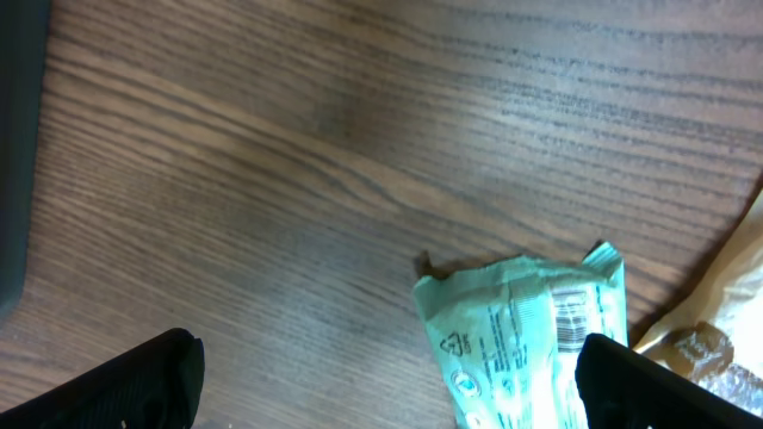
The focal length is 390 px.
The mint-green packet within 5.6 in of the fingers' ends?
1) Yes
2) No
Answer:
1) Yes
